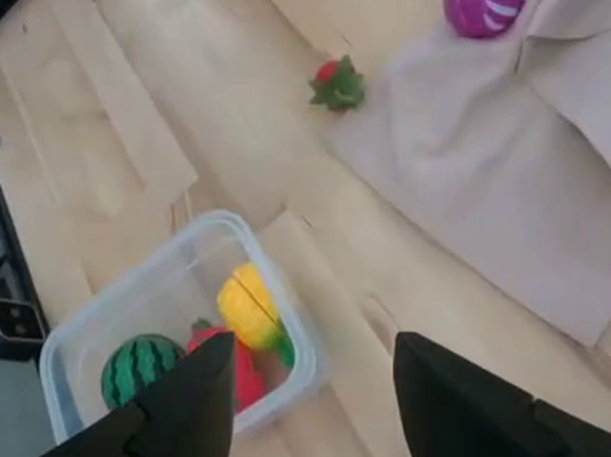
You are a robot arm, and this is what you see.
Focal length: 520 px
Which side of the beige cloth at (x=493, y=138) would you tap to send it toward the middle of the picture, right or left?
right
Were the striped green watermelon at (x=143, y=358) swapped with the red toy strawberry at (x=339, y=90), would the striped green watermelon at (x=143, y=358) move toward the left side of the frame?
no
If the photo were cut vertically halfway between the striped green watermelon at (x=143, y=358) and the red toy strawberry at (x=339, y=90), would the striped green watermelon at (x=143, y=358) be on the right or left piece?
left
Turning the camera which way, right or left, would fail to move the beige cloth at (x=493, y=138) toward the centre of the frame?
left
